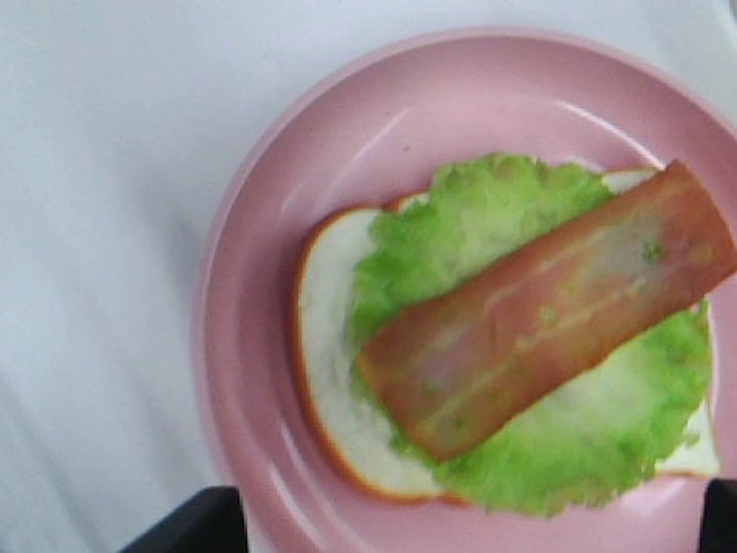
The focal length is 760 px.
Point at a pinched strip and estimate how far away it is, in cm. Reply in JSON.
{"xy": [468, 356], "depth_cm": 21.6}
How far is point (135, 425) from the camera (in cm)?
22.5
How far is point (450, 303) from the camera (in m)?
0.22
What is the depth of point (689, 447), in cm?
24.9
